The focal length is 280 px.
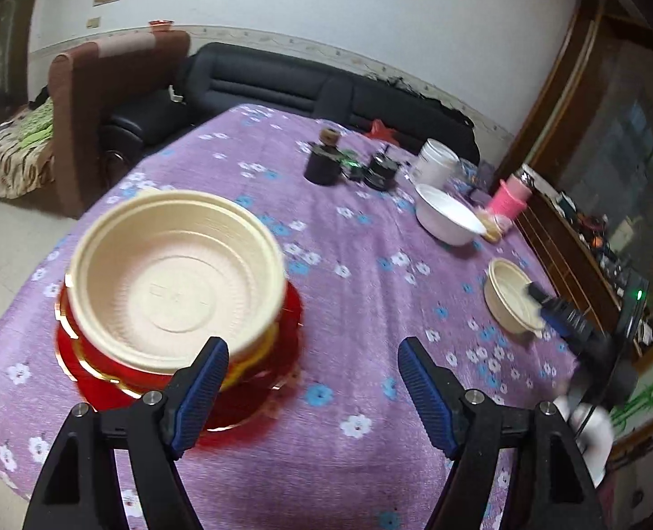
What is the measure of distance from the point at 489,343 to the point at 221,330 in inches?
13.86

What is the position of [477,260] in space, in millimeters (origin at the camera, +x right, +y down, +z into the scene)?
(287, -8, 470)

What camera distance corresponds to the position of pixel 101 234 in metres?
0.143

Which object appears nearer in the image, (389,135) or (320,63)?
(389,135)

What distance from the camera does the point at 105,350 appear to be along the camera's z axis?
3.85 inches

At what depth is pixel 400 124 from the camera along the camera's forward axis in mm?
1406

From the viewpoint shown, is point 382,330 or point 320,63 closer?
point 382,330

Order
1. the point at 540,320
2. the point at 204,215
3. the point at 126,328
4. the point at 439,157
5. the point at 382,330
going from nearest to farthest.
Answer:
the point at 126,328 < the point at 204,215 < the point at 382,330 < the point at 540,320 < the point at 439,157

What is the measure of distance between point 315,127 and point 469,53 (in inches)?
60.68

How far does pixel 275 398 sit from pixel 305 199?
29.5 cm

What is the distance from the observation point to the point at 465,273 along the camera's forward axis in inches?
16.87

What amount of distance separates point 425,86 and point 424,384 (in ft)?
6.275

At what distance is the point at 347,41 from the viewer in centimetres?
128.0

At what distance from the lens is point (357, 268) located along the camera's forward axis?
0.346 metres

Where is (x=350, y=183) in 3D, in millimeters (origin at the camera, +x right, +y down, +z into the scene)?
(46, -151, 501)

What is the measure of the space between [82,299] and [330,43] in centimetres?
182.4

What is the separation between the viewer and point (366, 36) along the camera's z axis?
1250mm

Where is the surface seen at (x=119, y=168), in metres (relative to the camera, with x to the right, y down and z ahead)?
(-1.008, -0.481, 1.015)

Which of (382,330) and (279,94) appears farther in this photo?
(279,94)

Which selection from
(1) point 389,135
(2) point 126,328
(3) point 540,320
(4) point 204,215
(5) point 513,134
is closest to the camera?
(2) point 126,328

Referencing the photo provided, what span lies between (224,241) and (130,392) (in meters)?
0.137

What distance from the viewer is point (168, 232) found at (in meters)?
0.197

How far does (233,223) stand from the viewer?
0.676 feet
